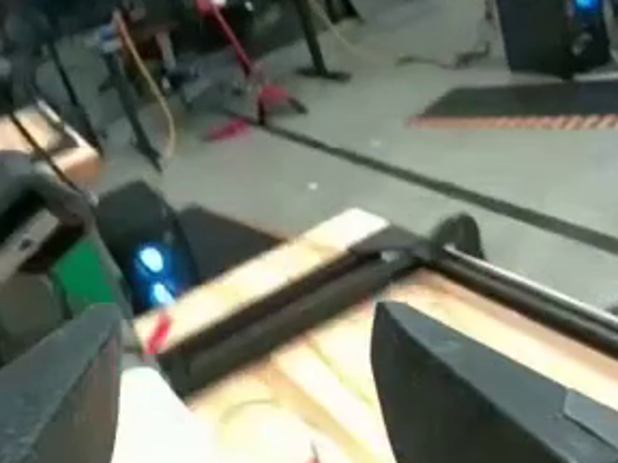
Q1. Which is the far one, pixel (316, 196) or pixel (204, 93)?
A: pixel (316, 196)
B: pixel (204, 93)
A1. B

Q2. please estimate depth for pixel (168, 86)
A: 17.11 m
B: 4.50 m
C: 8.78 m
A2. B

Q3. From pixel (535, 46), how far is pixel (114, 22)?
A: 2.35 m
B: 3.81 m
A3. A

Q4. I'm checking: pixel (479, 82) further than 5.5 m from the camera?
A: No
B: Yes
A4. A

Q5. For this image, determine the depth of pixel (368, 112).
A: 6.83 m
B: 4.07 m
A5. B

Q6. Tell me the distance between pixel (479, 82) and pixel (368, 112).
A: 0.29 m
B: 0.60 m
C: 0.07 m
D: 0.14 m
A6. B

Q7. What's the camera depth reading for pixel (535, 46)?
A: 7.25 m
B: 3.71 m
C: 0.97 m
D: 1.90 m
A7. B

